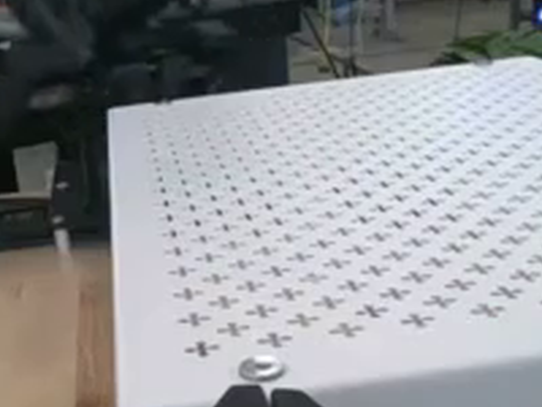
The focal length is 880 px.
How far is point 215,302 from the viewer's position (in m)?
0.217

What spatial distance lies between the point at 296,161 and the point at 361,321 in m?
0.146

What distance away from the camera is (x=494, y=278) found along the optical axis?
0.725ft

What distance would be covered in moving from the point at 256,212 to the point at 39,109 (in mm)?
272

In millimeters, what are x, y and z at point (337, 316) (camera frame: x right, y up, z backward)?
(15, -26, -203)

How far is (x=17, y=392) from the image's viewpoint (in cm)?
50.2

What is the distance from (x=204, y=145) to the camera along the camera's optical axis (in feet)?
1.232

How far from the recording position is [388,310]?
205 millimetres

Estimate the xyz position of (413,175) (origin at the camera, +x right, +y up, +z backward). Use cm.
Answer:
(4.8, 0.9, -31.1)

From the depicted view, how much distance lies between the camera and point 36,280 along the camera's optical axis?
2.210 ft

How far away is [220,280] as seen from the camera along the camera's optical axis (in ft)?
0.757

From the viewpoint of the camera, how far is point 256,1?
51.15 inches

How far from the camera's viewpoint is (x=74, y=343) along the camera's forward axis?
0.562 metres

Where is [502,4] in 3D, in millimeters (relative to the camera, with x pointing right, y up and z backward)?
(1001, 864, -4046)
